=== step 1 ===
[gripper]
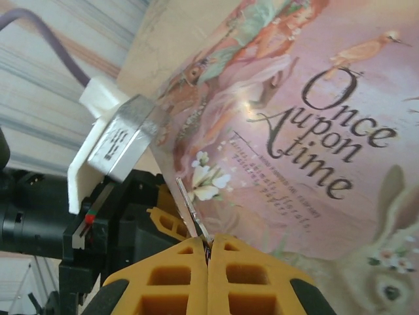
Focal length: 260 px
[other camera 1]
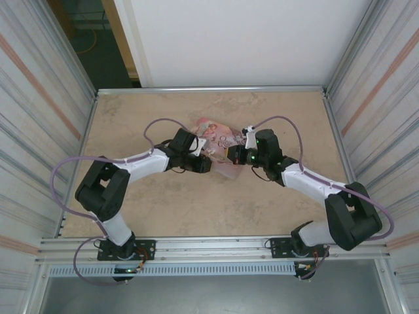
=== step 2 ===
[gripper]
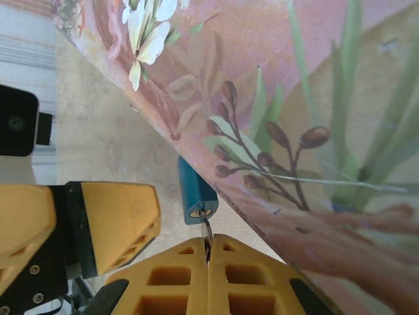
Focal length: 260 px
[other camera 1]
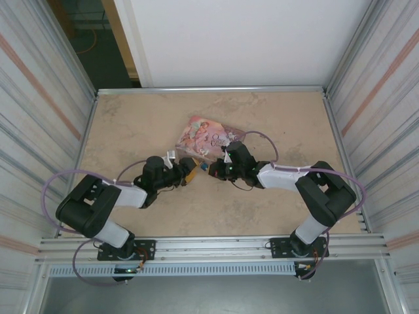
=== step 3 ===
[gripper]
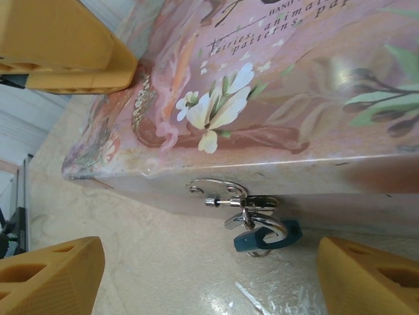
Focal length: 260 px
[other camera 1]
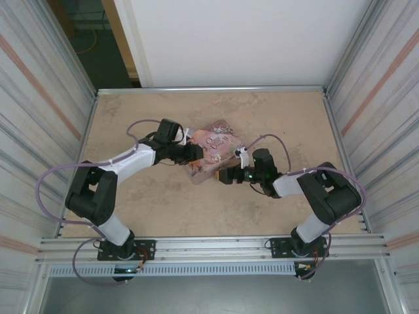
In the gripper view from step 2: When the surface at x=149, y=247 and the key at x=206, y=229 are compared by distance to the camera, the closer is the key at x=206, y=229.
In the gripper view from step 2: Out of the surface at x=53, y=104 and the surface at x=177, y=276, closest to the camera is the surface at x=177, y=276.
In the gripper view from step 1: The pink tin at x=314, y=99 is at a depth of 150 mm.
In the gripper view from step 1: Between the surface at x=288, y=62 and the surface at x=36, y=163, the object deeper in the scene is the surface at x=36, y=163.
